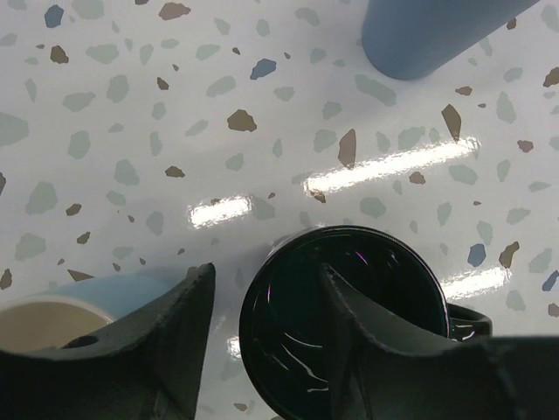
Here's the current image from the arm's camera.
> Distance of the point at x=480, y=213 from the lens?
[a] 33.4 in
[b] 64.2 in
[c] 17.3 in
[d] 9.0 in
[d]
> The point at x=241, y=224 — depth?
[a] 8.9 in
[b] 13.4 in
[a]
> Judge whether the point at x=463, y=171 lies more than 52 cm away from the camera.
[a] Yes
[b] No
[b]
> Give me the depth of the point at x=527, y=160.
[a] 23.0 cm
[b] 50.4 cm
[a]
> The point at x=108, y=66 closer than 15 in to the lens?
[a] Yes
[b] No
[a]
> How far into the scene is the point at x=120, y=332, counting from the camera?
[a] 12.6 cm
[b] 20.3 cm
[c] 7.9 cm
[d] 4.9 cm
[c]
